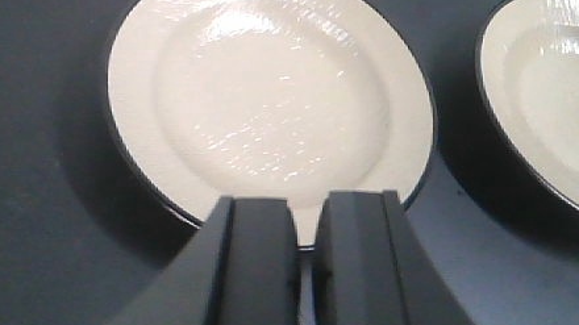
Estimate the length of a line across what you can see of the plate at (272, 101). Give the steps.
Actual span ~ 20.6 cm
Endpoints: (108, 68), (432, 133)
Apparent span = sqrt((432 - 108)**2 + (133 - 68)**2) = 330 px
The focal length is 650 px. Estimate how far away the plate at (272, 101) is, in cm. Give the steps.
Depth = focal length * actual span / apparent span = 650 * 20.6 / 330 = 40.6 cm
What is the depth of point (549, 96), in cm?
53.3
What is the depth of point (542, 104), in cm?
52.5
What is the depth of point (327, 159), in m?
0.417
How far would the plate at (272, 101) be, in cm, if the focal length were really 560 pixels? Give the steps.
Depth = focal length * actual span / apparent span = 560 * 20.6 / 330 = 35.0 cm
